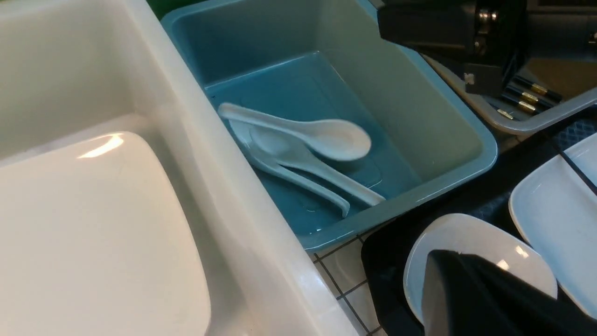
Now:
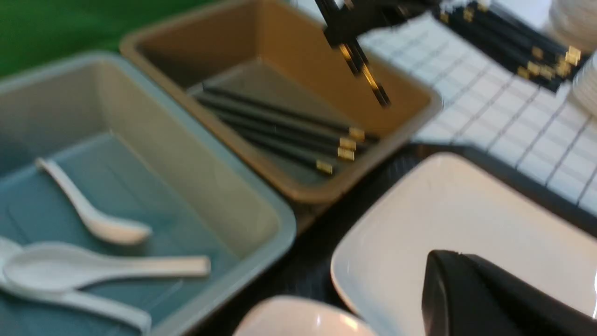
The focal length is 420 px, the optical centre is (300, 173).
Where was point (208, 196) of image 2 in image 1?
[405, 118]
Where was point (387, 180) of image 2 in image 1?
[566, 140]
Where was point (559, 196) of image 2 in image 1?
out of view
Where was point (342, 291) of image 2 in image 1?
[519, 222]
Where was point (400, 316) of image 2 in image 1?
[566, 258]
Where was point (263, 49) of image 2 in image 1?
out of view
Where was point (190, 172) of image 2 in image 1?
[392, 95]
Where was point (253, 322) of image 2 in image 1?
[439, 225]
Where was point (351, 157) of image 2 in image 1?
[532, 109]
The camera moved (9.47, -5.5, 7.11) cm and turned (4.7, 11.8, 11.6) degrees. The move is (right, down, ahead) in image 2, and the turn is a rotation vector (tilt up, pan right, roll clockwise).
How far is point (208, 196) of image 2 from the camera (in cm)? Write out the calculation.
Same point in image 1: (405, 118)
Lens distortion: small
With the camera's turn undone = (405, 118) rotated by (-4.7, -11.8, -11.6) degrees = (307, 143)
Shift in x = 307 − 208 = 99 px
Pixels from centre = 307 − 300 = 7 px
Depth = (focal length × move right − pixels from centre × move ahead) / shift = (420 × 9.47 − 7 × 7.11) / 99 = (3977.4 − 49.77) / 99 = 3927.63 / 99 = 39.7 cm
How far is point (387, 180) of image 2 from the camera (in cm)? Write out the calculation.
Same point in image 1: (566, 140)
Lens distortion: small
With the camera's turn undone = (566, 140) rotated by (-4.7, -11.8, -11.6) degrees = (449, 137)
Shift in x = 449 − 387 = 62 px
Pixels from centre = 449 − 300 = 149 px
Depth = (focal length × move right − pixels from centre × move ahead) / shift = (420 × 9.47 − 149 × 7.11) / 62 = (3977.4 − 1059.39) / 62 = 2918.01 / 62 = 47.1 cm
